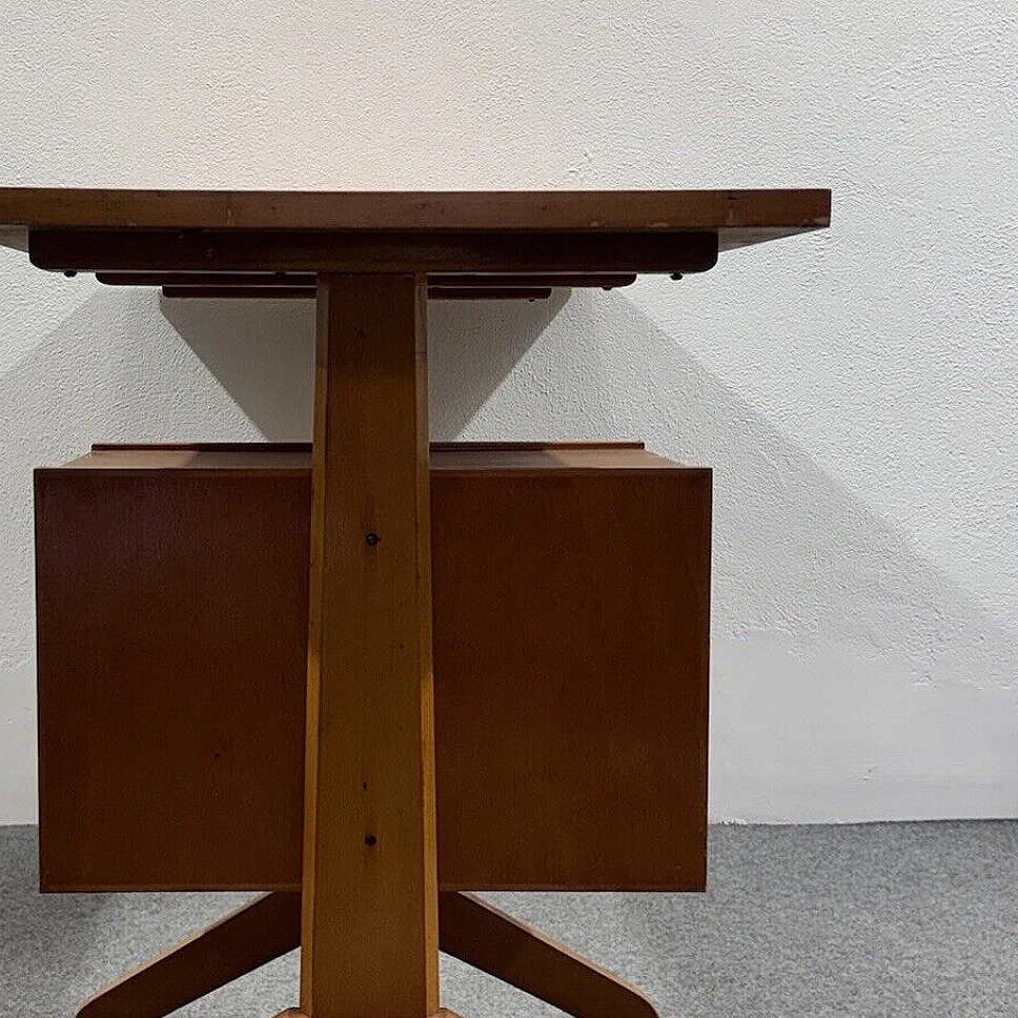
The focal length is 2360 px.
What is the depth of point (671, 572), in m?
1.787
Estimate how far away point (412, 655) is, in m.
1.754
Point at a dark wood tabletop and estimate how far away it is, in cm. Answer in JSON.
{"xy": [371, 229], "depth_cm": 162.4}
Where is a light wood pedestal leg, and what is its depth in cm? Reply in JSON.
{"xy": [370, 839], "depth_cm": 177.2}
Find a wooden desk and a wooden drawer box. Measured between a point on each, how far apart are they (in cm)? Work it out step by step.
Wooden desk: pixel (394, 667), depth ≈ 175.5 cm
Wooden drawer box: pixel (506, 664), depth ≈ 180.4 cm
Offset in the image plane ≈ 8.6 cm
Depth offset = 180.4 − 175.5 = 4.9 cm
Straight-line distance = √(offset in the image plane² + depth offset²) = √(8.6² + 4.9²) = 9.9 cm
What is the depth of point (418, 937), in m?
1.777
